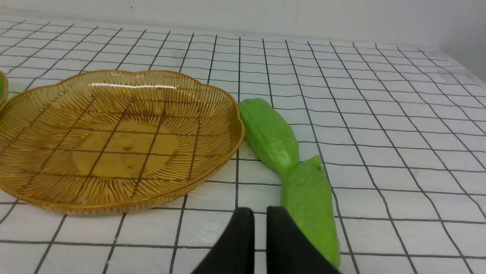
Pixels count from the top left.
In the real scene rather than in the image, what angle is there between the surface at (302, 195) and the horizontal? 10 degrees
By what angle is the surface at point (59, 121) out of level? 18 degrees
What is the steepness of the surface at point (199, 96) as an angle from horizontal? 50 degrees
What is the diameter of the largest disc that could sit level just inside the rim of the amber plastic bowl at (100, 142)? 23.4 centimetres
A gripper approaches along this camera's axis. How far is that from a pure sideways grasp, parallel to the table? 34 degrees
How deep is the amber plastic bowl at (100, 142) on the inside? 3.6 centimetres
